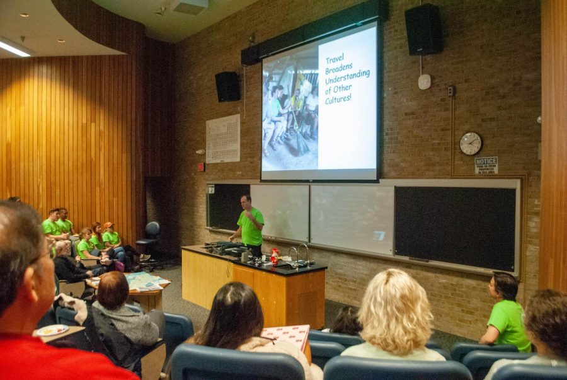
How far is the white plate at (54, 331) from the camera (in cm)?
251.4
